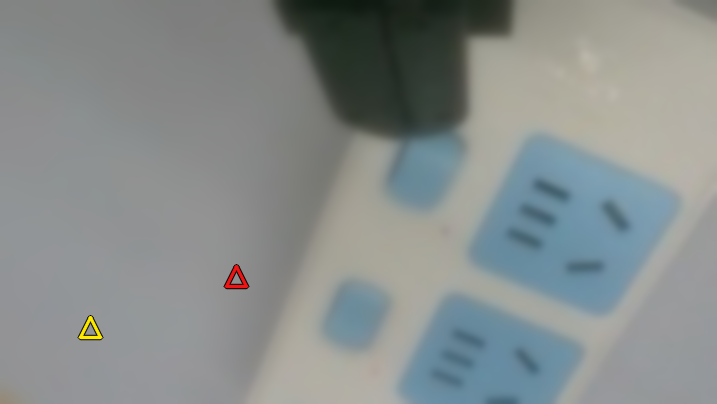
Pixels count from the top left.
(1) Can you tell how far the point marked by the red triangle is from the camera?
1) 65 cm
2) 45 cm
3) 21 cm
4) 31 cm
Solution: 3) 21 cm
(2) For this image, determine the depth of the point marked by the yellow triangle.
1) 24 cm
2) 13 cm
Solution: 1) 24 cm
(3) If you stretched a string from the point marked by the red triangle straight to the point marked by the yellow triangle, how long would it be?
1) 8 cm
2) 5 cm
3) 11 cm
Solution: 2) 5 cm
